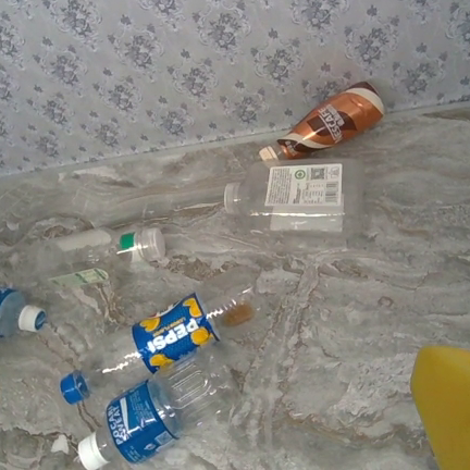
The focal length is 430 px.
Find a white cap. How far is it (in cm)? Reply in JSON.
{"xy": [32, 317], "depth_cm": 52.8}
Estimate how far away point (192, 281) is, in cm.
52.3
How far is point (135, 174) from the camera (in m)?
0.668
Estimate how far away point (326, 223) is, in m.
0.510
